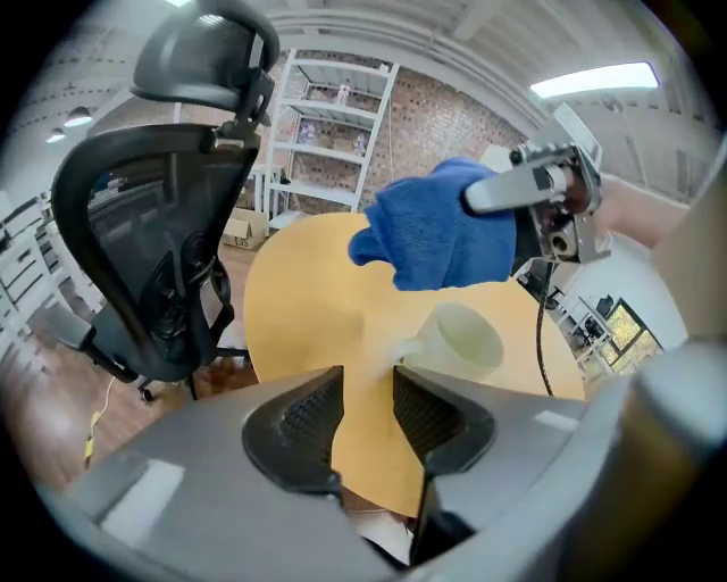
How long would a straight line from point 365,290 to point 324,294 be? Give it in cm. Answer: 7.5 centimeters
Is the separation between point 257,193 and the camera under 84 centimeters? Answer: No
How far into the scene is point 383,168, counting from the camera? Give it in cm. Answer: 187.7 centimeters
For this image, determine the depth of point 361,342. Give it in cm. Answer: 21.7 centimeters
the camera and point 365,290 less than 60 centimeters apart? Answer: Yes
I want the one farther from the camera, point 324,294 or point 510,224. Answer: Point 324,294
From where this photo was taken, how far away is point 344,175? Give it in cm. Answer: 191.3 centimeters
